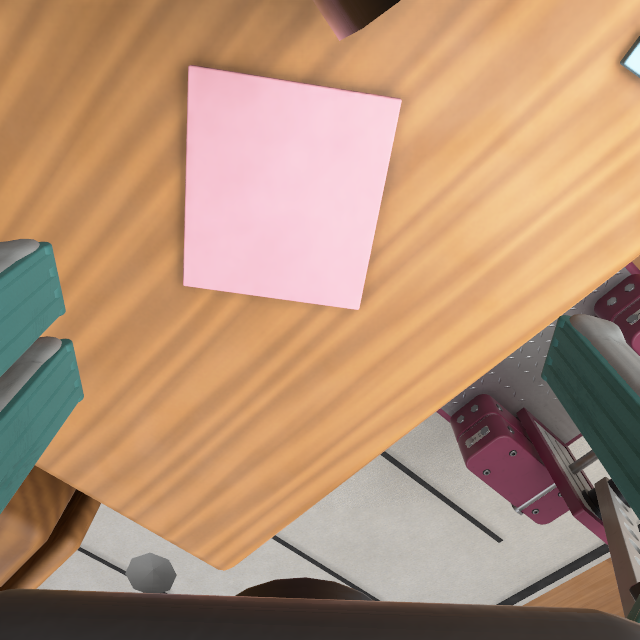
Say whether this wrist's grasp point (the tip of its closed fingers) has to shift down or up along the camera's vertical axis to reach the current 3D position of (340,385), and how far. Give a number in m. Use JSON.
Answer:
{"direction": "down", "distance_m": 0.029}

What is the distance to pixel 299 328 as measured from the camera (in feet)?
0.815

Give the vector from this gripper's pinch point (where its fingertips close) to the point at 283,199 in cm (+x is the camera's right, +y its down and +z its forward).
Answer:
(-1.3, -5.3, 8.2)

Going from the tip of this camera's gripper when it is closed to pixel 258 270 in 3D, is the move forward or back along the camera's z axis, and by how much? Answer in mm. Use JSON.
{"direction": "forward", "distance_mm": 98}

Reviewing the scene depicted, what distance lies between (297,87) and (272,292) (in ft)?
0.280

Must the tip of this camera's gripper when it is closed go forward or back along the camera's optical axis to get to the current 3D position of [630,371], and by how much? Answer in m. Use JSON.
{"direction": "back", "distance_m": 0.026}

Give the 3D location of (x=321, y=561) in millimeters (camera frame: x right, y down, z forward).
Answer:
(5, 869, 1891)

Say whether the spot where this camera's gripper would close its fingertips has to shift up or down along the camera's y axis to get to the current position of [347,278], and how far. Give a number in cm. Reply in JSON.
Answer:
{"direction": "up", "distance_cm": 2.2}

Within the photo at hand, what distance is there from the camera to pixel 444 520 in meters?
1.780

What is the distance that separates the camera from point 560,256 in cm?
22.9

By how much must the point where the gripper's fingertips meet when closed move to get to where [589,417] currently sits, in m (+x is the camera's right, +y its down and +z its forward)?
(0.061, 0.018, -0.018)

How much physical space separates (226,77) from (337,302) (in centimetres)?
10.2

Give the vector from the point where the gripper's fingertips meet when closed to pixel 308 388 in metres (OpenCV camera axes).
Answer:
(-0.004, 0.031, 0.132)

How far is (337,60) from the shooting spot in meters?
0.194

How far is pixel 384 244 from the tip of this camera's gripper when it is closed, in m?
0.106

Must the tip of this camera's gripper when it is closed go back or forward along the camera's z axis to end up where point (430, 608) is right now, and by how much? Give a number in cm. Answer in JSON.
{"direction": "back", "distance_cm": 11.0}

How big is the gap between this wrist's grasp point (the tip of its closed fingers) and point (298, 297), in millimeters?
105

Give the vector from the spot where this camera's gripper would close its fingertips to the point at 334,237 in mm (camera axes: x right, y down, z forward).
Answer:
(8, -39, 90)

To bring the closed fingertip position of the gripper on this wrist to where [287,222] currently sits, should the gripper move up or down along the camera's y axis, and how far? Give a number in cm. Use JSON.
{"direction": "up", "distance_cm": 4.4}

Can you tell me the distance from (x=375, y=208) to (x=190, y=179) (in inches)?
2.99
